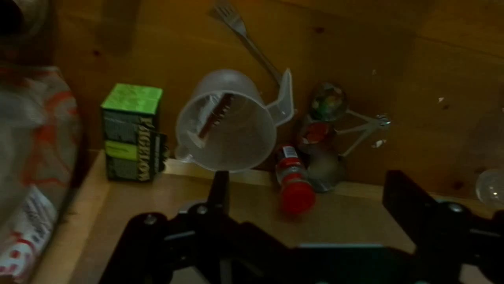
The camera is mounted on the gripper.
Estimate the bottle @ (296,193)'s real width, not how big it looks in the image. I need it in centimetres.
4.9
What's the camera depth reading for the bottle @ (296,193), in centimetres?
44.6
